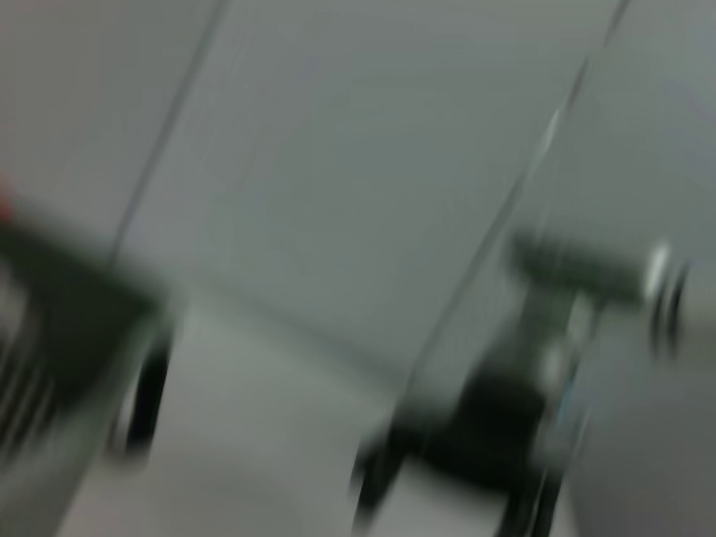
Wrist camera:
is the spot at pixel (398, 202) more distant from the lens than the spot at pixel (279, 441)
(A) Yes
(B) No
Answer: A
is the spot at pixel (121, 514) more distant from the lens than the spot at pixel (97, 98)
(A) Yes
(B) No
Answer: B
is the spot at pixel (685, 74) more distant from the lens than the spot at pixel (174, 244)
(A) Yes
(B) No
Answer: B
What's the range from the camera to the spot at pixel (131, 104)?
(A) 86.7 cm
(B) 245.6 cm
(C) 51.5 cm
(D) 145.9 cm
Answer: A
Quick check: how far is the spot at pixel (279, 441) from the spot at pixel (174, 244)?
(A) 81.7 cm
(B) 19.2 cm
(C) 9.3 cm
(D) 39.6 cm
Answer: D
